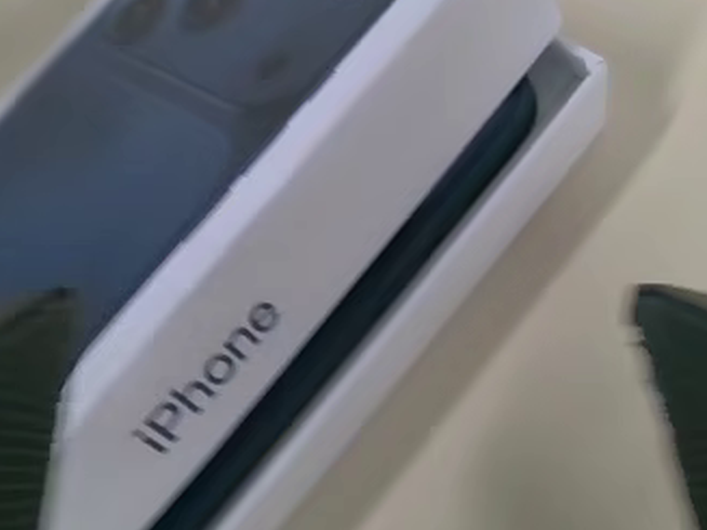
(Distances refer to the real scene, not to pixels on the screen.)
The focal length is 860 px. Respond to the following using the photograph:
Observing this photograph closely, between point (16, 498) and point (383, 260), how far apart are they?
0.255ft

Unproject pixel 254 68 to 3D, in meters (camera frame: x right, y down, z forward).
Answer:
(-0.016, -0.031, 0.133)

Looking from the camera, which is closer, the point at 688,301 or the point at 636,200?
the point at 688,301

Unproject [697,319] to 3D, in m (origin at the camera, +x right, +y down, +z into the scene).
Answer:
(0.036, 0.006, 0.092)

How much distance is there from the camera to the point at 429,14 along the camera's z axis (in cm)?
12.7

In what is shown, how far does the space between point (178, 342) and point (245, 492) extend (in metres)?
0.030

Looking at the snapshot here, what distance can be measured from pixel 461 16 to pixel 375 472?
7.7 cm

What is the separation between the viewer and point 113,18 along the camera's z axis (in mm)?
167

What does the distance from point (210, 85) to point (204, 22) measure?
0.019 m

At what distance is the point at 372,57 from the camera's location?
127 millimetres

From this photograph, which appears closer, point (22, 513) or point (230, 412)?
point (22, 513)

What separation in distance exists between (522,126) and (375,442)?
60 millimetres

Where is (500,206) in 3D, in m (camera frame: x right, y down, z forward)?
(0.025, -0.010, 0.147)

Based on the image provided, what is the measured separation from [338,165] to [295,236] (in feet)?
0.041

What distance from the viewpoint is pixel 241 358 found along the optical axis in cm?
12.8

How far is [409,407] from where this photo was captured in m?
0.151

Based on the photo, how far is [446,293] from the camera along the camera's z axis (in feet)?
0.484

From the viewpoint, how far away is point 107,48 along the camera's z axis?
0.161 m

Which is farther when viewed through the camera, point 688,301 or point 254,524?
point 254,524

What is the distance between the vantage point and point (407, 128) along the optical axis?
131mm

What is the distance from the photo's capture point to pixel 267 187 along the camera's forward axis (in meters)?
0.122
